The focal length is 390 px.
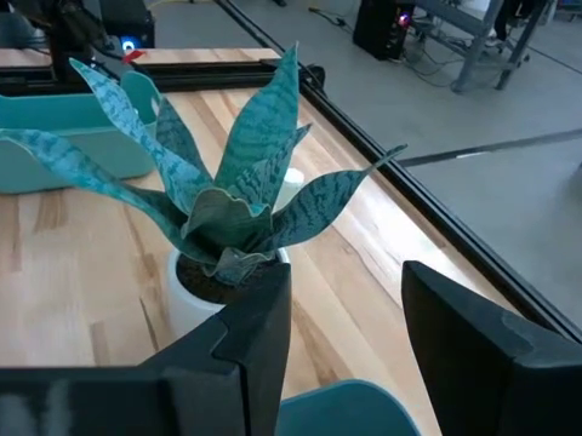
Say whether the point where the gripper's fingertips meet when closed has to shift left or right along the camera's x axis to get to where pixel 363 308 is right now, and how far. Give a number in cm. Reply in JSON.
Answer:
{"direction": "right", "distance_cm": 5.5}

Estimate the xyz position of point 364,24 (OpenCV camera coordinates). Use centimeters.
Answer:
(63.6, -167.3, 337.9)

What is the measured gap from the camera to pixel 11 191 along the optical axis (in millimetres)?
438

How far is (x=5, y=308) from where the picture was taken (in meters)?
0.346

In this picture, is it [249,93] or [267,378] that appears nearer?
[267,378]

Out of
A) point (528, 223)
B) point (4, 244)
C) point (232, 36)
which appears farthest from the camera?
point (232, 36)

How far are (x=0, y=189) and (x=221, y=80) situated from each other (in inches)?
15.35

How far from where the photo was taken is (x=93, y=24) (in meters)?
0.565

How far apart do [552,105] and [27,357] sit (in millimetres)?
3876

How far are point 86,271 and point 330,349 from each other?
0.779 ft

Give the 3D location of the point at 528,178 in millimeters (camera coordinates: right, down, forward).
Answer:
(1406, -234, 2257)

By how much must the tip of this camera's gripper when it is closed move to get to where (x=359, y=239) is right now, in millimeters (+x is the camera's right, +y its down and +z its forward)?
(64, 7, 363)

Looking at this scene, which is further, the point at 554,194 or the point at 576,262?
the point at 554,194

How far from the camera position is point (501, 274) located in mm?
435

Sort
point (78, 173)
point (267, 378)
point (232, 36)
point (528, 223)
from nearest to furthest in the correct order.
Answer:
point (267, 378) < point (78, 173) < point (528, 223) < point (232, 36)

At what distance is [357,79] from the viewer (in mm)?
3000

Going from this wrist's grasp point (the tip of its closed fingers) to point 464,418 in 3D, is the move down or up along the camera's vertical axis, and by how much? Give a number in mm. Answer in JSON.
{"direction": "down", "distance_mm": 20}

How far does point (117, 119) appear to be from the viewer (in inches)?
8.56

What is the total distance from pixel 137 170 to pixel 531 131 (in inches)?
119.42

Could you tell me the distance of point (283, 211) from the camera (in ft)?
0.955

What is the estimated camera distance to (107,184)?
214 mm

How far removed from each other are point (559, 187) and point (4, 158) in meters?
2.619

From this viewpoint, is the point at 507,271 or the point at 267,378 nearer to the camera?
the point at 267,378

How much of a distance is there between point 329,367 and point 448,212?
0.907ft

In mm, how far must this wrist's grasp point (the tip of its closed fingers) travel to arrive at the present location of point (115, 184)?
161

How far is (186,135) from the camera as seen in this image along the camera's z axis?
0.944 ft

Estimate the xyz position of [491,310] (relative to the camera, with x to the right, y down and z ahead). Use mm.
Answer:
(38, 18, 73)
